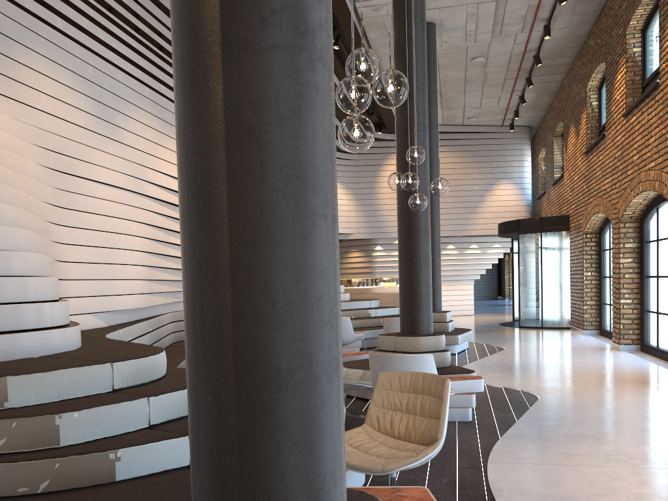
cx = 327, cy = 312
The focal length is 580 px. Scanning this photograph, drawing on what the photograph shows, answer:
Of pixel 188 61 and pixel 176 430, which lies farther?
pixel 176 430

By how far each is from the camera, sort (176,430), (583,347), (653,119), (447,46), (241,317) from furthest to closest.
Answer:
(447,46) > (583,347) > (653,119) > (176,430) > (241,317)

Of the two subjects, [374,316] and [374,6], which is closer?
[374,6]

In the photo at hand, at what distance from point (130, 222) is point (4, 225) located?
285 cm

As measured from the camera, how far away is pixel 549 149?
1659cm

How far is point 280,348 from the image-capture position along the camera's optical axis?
122cm

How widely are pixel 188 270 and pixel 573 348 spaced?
33.6 ft

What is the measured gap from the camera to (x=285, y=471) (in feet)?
4.05

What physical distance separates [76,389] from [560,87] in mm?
15102

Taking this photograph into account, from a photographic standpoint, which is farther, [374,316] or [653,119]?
[374,316]

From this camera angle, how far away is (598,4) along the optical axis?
10.3 m

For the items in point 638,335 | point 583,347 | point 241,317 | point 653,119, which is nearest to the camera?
point 241,317

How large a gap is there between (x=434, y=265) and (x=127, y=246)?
5.81 metres

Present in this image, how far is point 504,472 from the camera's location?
391 cm

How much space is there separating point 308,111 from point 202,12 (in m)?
0.29

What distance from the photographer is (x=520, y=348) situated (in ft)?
34.7

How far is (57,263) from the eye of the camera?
5470 mm

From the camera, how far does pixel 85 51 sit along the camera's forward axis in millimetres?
6190

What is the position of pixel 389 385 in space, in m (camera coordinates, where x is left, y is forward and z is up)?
(-0.39, 3.61, -0.45)

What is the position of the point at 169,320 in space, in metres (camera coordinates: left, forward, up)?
(2.61, 9.51, -0.13)

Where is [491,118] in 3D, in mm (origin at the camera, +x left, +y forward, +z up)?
(-4986, 17462, 5900)

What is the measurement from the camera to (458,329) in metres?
10.9

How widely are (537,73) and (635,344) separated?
24.2ft
